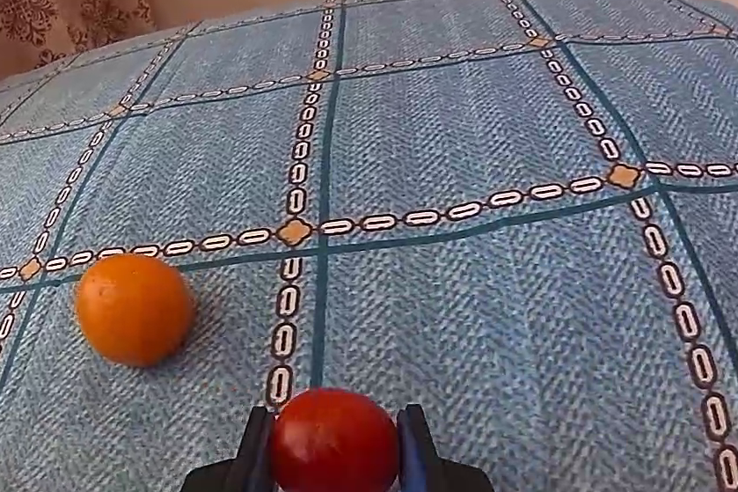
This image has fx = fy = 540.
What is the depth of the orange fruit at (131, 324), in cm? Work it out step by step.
Physical span ≈ 3.6 cm
Edges: (126, 364), (141, 255)
Apparent span = √((141 - 126)² + (364 - 255)²) = 110 px
Distance = focal length × physical span / apparent span = 540 × 3.6 / 110 = 17.7 cm
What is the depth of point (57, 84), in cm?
37.6
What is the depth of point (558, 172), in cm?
19.3
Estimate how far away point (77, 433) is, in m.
0.160
